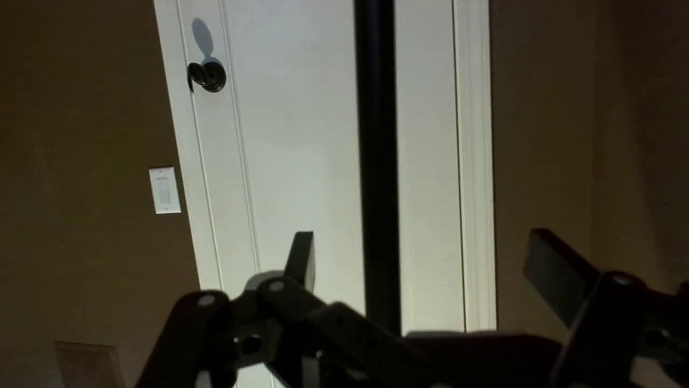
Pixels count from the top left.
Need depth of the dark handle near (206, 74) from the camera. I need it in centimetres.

88.5 centimetres

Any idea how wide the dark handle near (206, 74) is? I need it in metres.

0.083 metres

